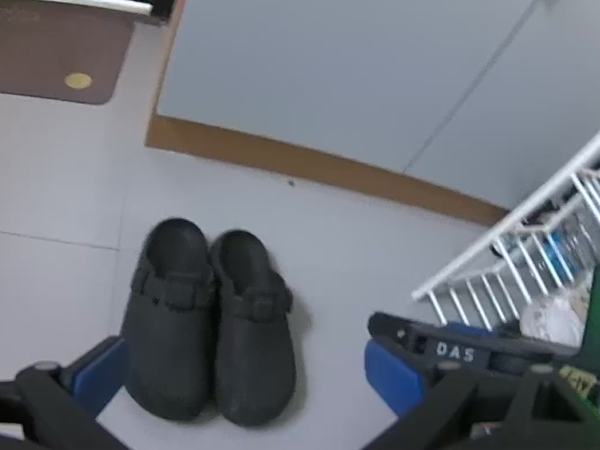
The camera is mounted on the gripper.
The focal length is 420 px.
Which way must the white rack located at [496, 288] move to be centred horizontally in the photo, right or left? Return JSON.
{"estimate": "left"}
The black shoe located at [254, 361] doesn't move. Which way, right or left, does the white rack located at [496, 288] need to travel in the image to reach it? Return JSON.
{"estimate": "left"}
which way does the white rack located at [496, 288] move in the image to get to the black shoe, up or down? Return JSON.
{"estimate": "down"}
